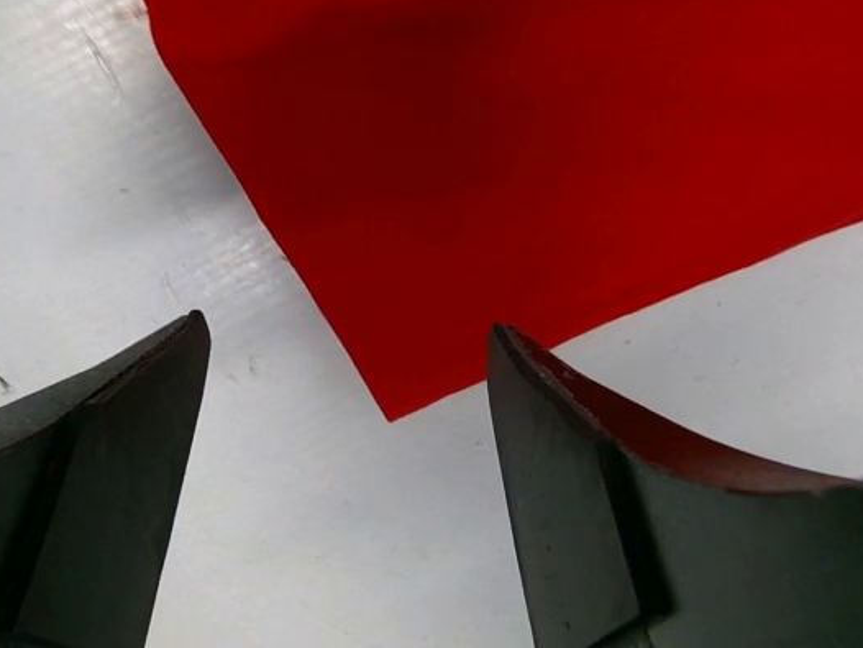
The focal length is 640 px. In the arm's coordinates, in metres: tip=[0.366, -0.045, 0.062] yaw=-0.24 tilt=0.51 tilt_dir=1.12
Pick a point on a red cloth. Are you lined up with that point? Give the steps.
Red cloth: pixel (540, 97)
Spot straight below the gripper: (334, 254)
Error right in the image ≈ 0.060 m
Error up in the image ≈ 0.047 m
Image right, in the arm's axes = (cos(yaw), sin(yaw)) = (cos(-0.24), sin(-0.24)) = (0.971, -0.238)
Image up, in the arm's axes = (-sin(yaw), cos(yaw)) = (0.238, 0.971)
Move = error right × image right + error up × image up = 0.060 × (0.971, -0.238) + 0.047 × (0.238, 0.971) = (0.069, 0.031) m
Goal = tip + move = (0.366, -0.045) + (0.069, 0.031) = (0.435, -0.014) m
Distance to move = √(0.069² + 0.031²) = 0.076 m
Lined up (within 0.02 m)? 0.076 ≥ 0.02, so no
